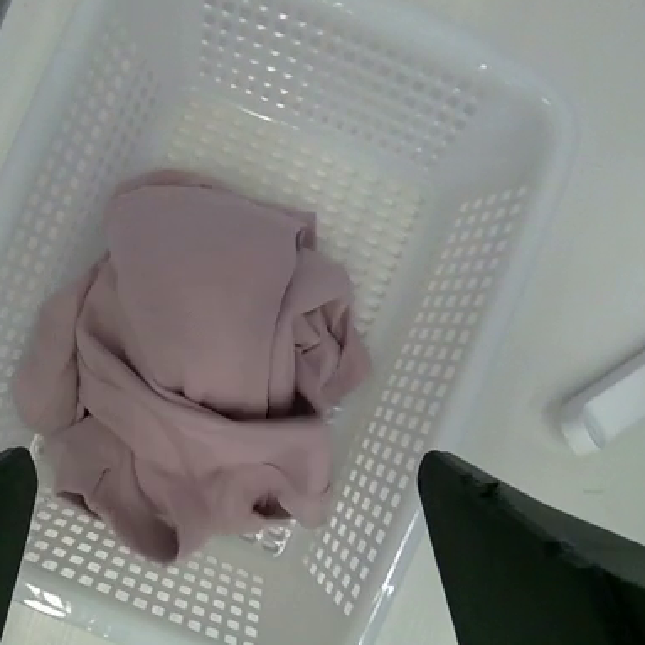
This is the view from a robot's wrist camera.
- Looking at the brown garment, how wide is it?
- 0.170 m.
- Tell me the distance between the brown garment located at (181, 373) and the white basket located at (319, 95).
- 0.200 m.
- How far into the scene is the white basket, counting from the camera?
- 0.407 m.
